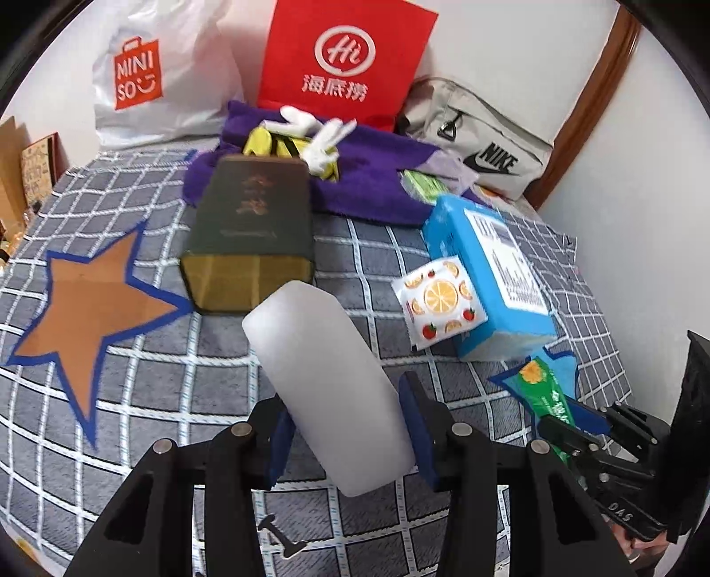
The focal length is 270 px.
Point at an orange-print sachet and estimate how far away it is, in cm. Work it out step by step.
Location: (437, 302)
Endpoints: (403, 314), (474, 288)
Span in pixels = sqrt((474 - 403)^2 + (314 - 288)^2) = 76 px
Actual span ≈ 6.0 cm
Distance from the camera = focal length * actual span / span in pixels = 270 * 6.0 / 76 = 21.3 cm
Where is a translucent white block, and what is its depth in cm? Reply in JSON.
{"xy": [324, 391], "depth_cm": 9.1}
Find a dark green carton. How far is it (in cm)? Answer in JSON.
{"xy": [253, 240], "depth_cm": 13.8}
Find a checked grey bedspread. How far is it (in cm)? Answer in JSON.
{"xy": [178, 364], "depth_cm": 14.6}
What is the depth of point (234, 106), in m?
0.276
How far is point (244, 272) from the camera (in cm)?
14.5
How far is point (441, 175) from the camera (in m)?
0.349
